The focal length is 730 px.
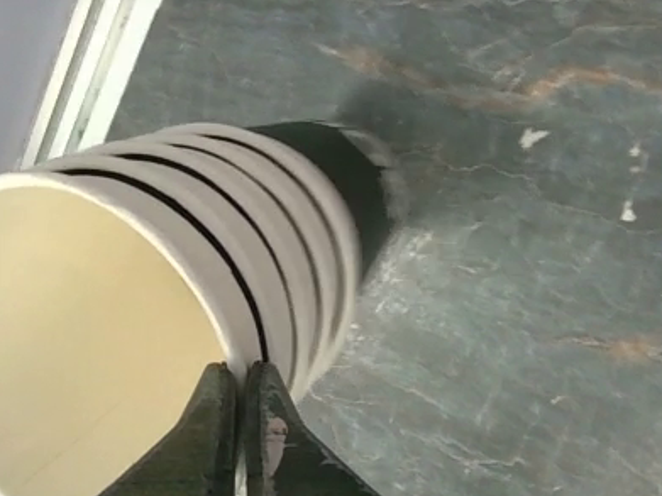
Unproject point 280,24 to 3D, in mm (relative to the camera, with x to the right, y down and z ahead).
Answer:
(-24, -101, 339)

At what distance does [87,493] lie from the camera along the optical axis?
0.17m

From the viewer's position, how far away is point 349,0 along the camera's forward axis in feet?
1.06

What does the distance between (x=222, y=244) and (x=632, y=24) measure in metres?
0.21

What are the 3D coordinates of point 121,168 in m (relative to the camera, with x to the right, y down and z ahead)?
(-0.046, -0.017, 0.158)

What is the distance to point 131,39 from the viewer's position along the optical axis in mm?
378

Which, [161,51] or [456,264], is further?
[161,51]

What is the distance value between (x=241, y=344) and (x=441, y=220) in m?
0.21

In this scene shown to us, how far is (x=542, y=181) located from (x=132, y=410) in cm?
19.5

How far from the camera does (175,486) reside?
0.275ft

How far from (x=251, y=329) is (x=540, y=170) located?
0.656 ft

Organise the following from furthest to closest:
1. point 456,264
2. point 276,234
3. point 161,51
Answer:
point 161,51 > point 456,264 > point 276,234

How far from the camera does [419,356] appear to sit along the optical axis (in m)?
0.35

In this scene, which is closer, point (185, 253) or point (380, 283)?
point (185, 253)

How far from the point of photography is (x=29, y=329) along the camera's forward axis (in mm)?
183

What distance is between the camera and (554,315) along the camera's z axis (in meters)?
0.32

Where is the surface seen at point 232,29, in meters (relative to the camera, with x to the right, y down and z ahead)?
(-0.047, -0.103, 0.348)

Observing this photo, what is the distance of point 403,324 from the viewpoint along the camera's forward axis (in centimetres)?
34.8

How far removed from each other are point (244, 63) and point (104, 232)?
0.17 meters

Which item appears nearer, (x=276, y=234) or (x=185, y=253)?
(x=185, y=253)

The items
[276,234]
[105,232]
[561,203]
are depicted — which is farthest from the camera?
[561,203]

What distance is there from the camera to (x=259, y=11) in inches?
13.43

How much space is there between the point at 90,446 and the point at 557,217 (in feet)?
0.69
